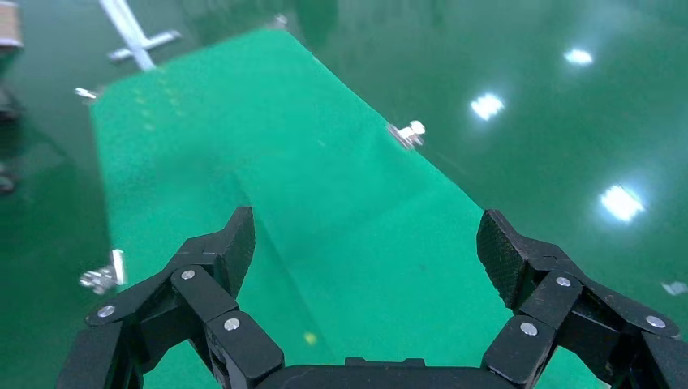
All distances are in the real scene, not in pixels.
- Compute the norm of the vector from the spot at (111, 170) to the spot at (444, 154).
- The distance is about 75.5 centimeters.
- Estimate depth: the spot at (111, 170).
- The camera is 82.6 centimeters from the spot at (111, 170).
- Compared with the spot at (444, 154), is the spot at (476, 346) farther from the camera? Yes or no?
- no
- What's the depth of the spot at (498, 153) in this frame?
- Looks like 66.5 centimeters.
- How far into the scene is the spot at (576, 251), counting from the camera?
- The spot at (576, 251) sits about 53.7 centimeters away.
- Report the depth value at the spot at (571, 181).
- About 60.9 centimeters.
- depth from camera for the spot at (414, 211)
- Approximately 62.4 centimeters.
